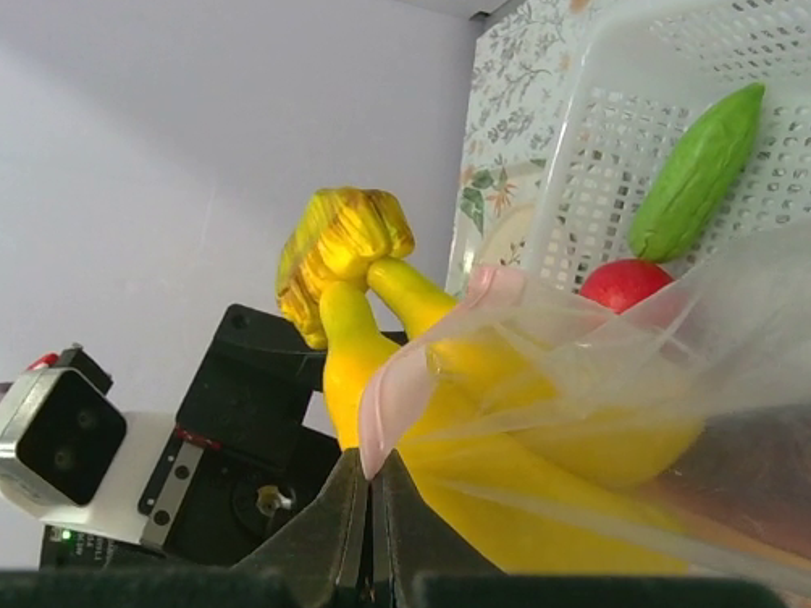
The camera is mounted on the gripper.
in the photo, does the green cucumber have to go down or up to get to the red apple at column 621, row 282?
down
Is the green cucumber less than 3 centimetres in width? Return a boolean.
false
